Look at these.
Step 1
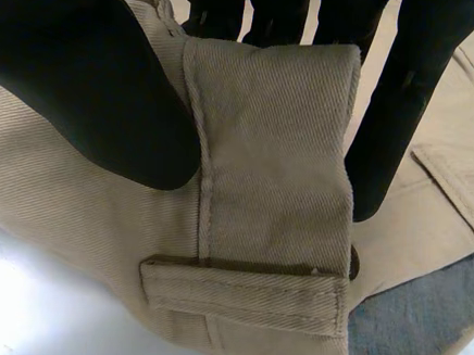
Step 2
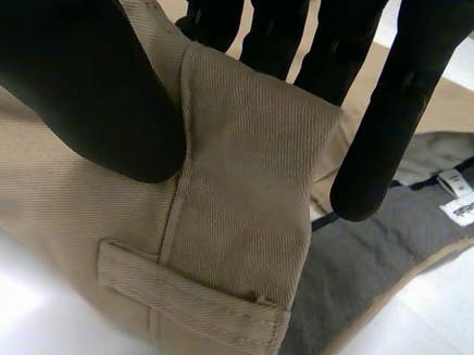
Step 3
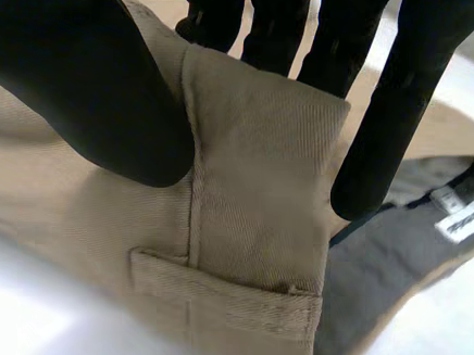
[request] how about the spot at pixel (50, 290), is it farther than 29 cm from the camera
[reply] no
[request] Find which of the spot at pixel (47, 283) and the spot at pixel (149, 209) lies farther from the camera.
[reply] spot at pixel (47, 283)
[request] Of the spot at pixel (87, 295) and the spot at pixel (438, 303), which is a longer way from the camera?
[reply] spot at pixel (438, 303)
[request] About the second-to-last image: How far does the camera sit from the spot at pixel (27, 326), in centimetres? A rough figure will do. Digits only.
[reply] 13
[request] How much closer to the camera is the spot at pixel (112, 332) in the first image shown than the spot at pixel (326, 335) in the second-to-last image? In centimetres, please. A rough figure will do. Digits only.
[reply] 4
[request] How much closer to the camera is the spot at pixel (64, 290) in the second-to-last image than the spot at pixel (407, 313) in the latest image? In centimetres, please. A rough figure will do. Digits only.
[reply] 6
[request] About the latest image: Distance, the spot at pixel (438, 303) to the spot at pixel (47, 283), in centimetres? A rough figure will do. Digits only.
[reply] 18
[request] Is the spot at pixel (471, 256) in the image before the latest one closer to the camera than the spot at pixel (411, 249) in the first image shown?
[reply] no
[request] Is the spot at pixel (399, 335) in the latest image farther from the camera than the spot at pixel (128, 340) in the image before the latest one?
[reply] yes
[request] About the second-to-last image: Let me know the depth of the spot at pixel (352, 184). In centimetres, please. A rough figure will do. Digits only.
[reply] 13
